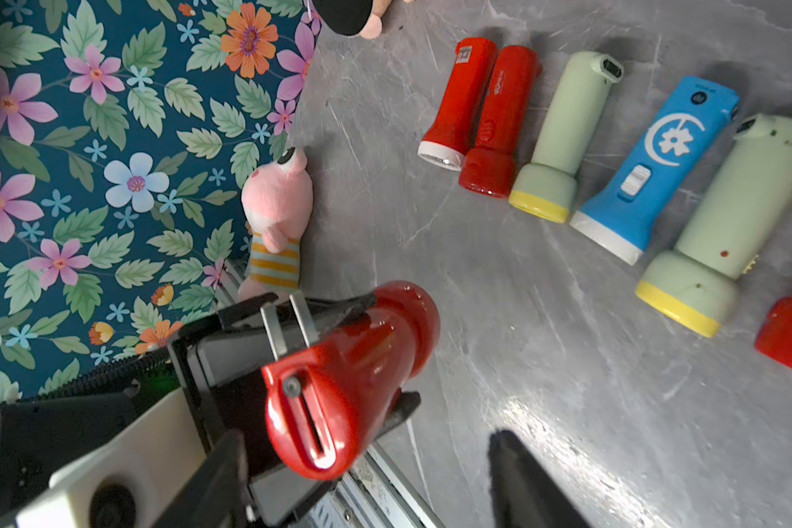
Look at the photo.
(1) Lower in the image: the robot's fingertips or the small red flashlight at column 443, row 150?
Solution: The robot's fingertips.
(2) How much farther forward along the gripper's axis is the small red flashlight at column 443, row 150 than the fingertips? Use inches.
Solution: Approx. 12.1 in.
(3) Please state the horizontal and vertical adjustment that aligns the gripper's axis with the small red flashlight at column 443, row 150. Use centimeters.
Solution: Right by 7.7 cm; down by 3.5 cm.
